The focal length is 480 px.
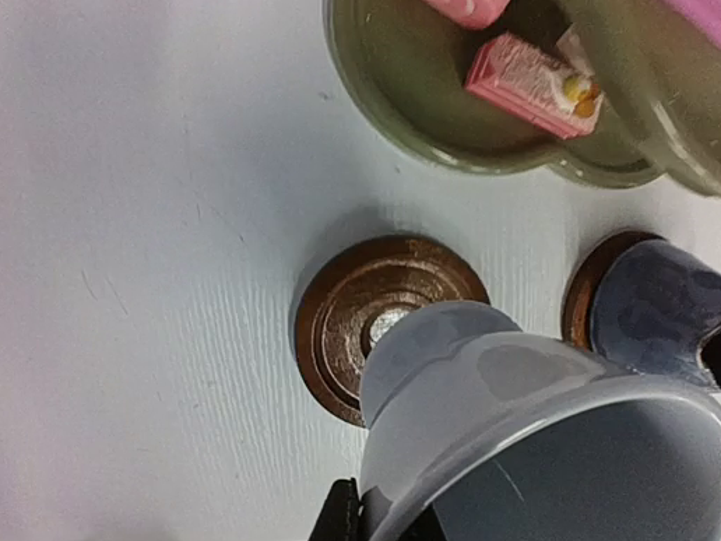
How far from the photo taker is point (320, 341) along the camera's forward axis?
0.24 meters

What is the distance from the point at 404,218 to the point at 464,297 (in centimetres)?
5.4

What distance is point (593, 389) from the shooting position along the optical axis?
70mm

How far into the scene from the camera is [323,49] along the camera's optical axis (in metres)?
0.22

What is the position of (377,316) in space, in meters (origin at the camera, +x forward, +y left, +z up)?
(0.248, -0.009, -0.024)

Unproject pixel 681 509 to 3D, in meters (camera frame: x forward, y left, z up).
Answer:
(0.096, -0.084, -0.065)

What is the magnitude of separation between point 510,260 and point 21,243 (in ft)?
0.90

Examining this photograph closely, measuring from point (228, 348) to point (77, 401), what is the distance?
10.0cm

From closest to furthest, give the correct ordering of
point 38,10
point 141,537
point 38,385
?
point 38,10 → point 38,385 → point 141,537

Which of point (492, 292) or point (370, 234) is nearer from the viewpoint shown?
point (370, 234)

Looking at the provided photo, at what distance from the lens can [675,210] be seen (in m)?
0.28

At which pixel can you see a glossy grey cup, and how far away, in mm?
(548, 474), 125 mm

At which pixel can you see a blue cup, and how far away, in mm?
(667, 312), 218 mm

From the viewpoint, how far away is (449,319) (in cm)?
16.4

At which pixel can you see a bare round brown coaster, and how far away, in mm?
(366, 326), 248 mm

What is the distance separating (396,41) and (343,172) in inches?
2.89

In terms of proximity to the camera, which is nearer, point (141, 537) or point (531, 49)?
point (531, 49)

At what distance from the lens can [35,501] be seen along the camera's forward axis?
0.24 m

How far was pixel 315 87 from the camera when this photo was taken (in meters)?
0.23

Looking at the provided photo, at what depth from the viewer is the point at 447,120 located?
0.768 ft
